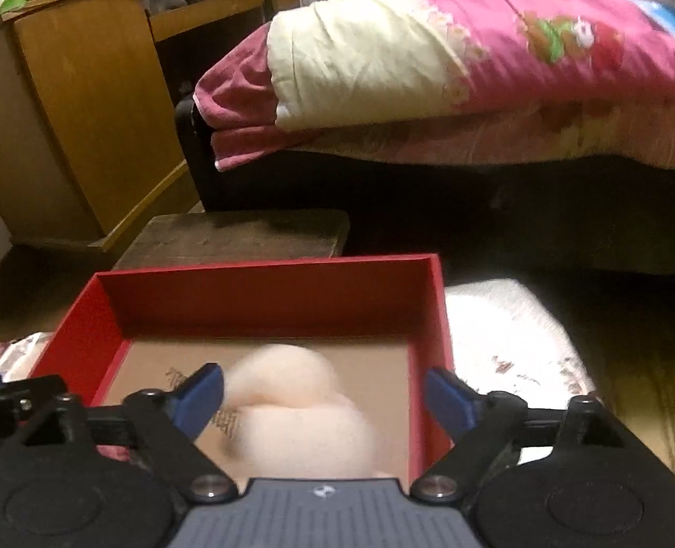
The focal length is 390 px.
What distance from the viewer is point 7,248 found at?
788 millimetres

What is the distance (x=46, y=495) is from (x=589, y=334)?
2.249ft

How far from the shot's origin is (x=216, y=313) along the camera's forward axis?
0.297 m

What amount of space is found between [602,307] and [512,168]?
1.304 feet

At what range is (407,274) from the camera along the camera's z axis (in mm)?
256

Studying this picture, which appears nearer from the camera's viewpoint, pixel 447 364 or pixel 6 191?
pixel 447 364

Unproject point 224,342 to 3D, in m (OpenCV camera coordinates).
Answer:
(-0.092, 0.056, 0.303)

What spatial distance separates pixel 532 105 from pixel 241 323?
321 millimetres

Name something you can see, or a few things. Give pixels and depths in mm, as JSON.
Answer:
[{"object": "red box", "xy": [268, 279], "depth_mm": 272}]

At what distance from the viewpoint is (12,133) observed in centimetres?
52.6

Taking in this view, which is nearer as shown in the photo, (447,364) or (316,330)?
(447,364)

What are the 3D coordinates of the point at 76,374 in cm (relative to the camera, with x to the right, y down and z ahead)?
(-21.0, 8.1, 25.3)

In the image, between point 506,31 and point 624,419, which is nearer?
point 506,31

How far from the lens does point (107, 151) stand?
654 millimetres

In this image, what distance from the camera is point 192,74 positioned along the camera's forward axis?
120.8 centimetres

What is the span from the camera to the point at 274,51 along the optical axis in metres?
0.344

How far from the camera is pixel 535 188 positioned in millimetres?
366

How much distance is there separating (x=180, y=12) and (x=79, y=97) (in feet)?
1.286
